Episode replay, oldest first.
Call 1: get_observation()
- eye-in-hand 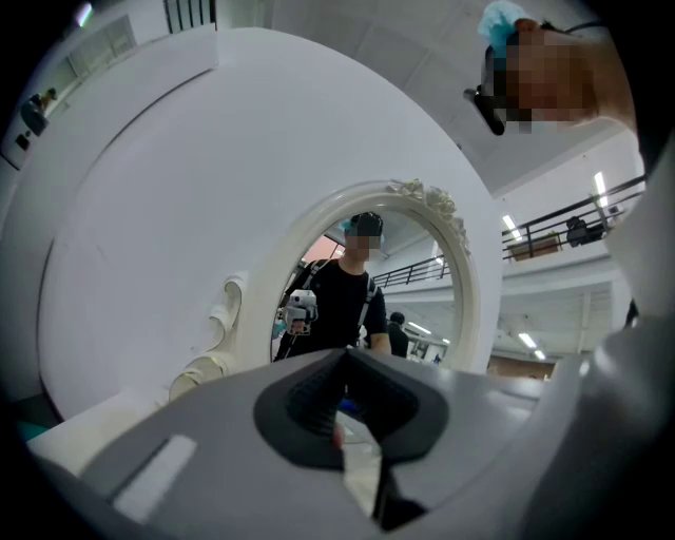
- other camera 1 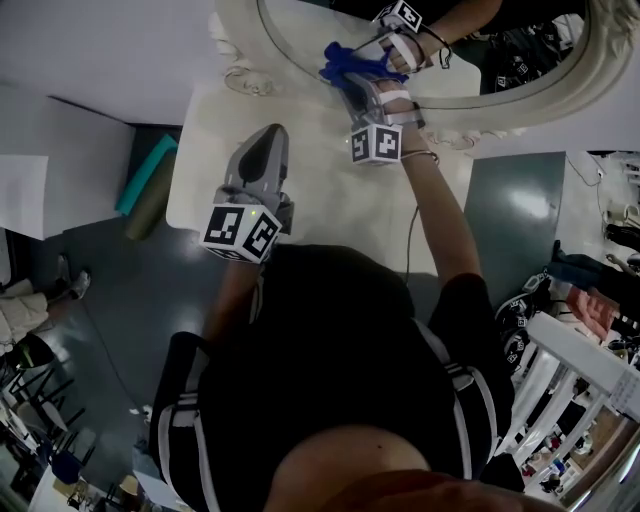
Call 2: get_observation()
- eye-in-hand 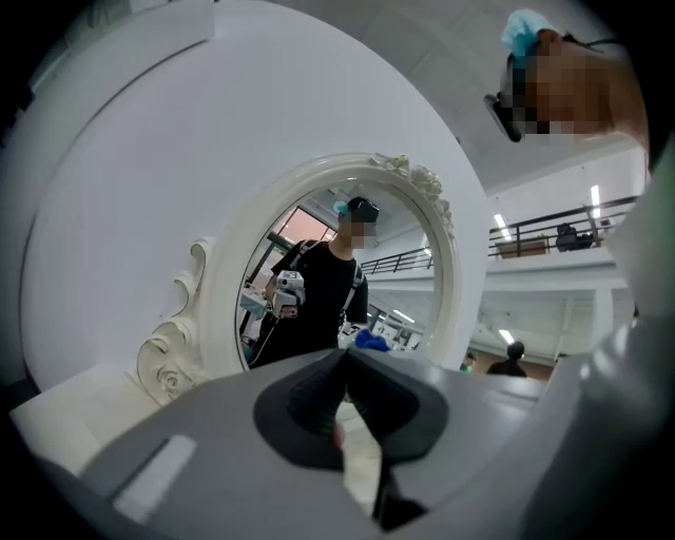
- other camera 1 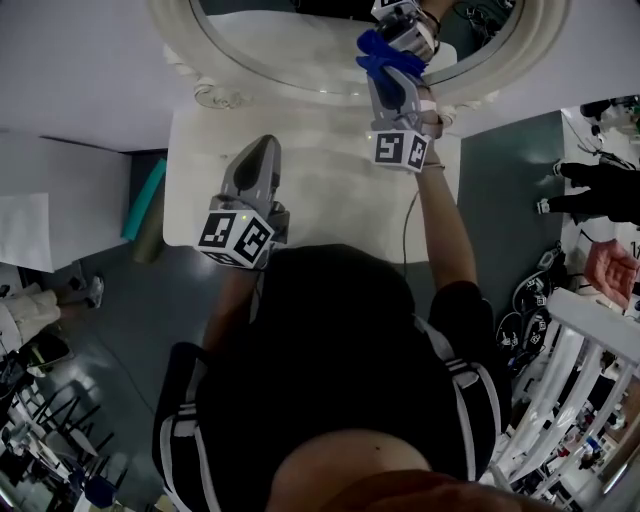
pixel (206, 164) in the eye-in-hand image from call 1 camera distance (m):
0.263
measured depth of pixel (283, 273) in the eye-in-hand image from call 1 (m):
0.247
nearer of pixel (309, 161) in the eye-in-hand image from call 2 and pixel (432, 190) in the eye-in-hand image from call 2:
pixel (309, 161) in the eye-in-hand image from call 2
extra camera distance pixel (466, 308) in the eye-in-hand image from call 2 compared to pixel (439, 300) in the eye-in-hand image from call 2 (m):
0.066
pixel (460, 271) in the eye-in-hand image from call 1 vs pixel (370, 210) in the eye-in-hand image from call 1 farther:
pixel (460, 271) in the eye-in-hand image from call 1
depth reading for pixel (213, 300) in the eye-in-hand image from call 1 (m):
0.220
